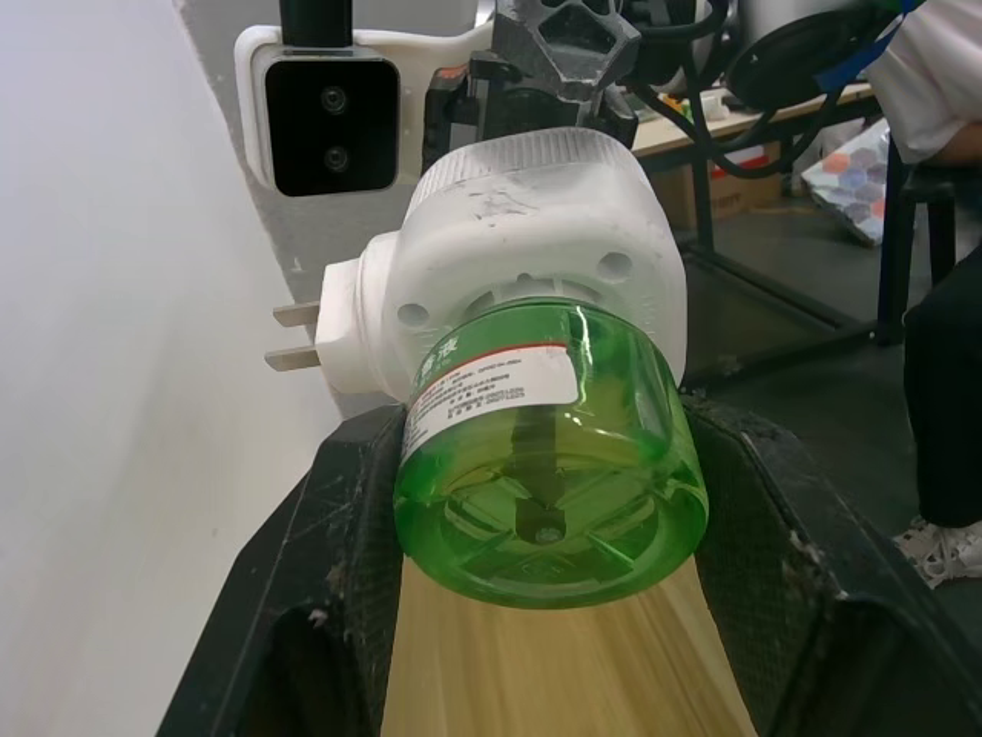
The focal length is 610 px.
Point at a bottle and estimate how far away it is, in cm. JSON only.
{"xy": [550, 492], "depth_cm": 7.6}
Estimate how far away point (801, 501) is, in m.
0.064
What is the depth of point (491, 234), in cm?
9.6
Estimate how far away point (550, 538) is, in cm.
8.1
